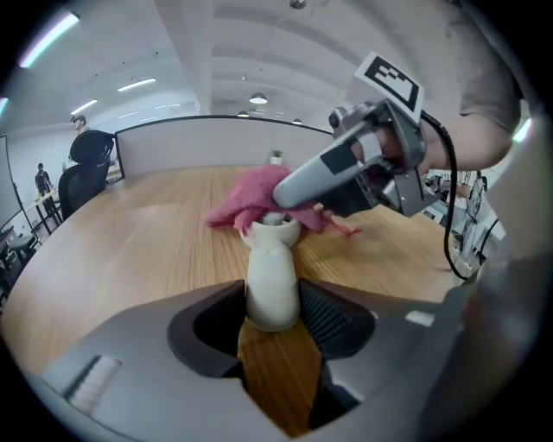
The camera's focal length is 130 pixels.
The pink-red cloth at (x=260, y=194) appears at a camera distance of 12 cm.
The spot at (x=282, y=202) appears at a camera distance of 12 cm.
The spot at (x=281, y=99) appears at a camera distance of 457 cm.
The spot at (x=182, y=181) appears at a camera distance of 37 cm.
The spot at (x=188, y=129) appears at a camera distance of 48 cm.
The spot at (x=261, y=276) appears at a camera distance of 10 cm.
